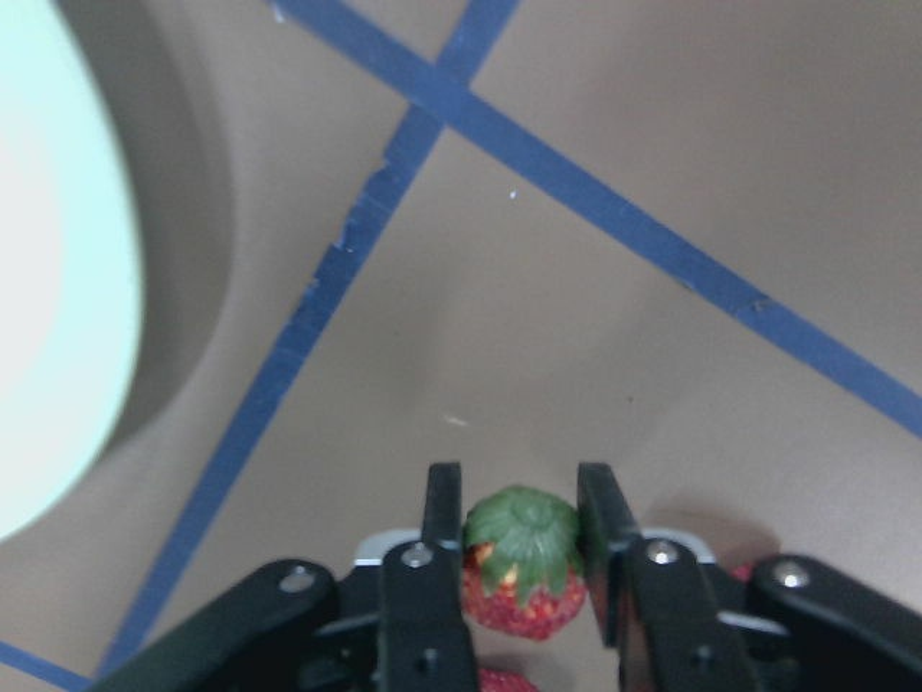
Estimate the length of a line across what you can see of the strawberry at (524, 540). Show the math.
Real span ≈ 3.0 cm
Edge pixels: (524, 488), (524, 636)
Span in pixels = 636 - 488 = 148 px
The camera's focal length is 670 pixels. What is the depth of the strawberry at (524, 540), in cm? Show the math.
Distance from the camera = focal length · real span / span in pixels = 670 · 3.0 / 148 = 13.6 cm
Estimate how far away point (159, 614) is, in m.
0.226
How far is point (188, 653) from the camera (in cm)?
9.0
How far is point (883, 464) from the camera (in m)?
0.200
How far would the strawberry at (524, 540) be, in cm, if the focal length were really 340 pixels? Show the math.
Distance from the camera = focal length · real span / span in pixels = 340 · 3.0 / 148 = 6.9 cm
